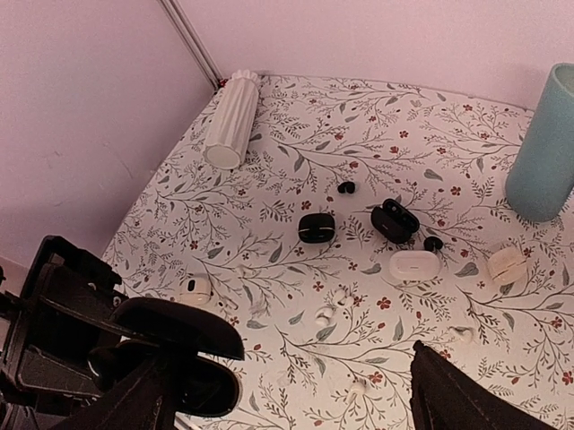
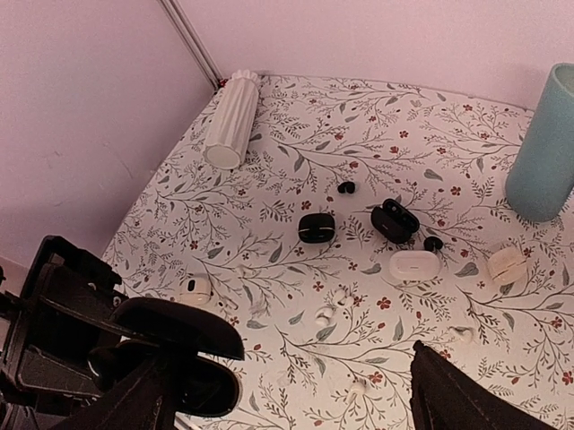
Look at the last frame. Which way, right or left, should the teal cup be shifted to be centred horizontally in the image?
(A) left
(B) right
(A) left
